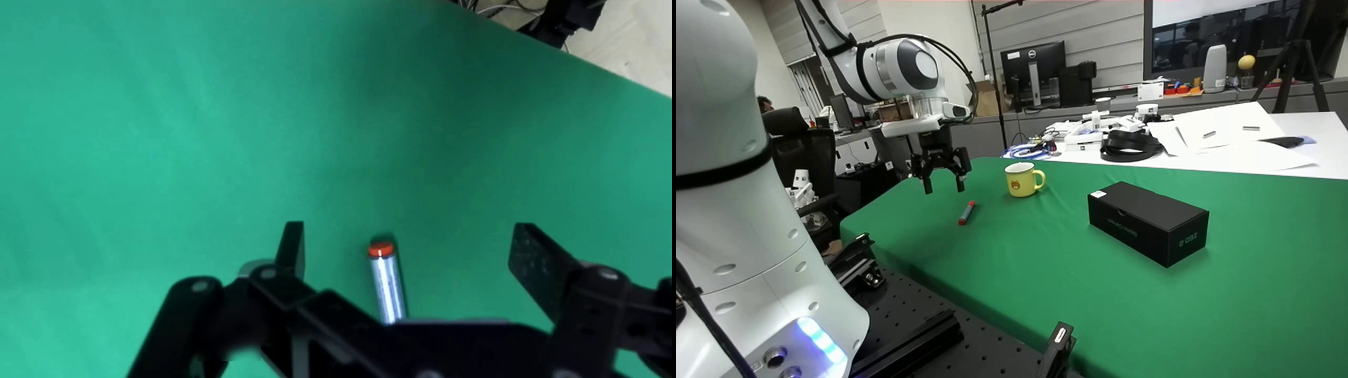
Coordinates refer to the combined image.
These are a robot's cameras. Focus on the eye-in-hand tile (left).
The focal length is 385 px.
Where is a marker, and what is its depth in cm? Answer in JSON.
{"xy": [388, 289], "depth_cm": 26.4}
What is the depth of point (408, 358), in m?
0.07
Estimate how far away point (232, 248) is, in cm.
27.7
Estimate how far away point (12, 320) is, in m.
0.29
